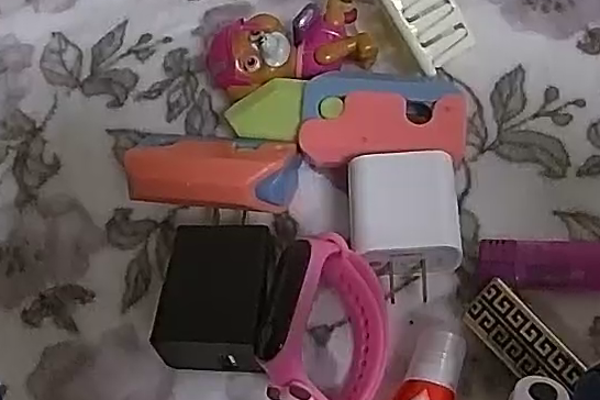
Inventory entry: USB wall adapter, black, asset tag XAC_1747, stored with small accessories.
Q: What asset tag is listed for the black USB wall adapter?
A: XAC_1747
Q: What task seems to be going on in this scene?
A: Small assorted items seem to be laid out on a patterned cloth, perhaps for picking up or sorting.
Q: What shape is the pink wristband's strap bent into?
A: A curved loop
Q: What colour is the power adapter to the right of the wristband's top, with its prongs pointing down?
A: The adapter is white.
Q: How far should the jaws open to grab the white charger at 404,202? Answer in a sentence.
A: In reality, the white charger at 404,202 is 4.2 centimetres wide.
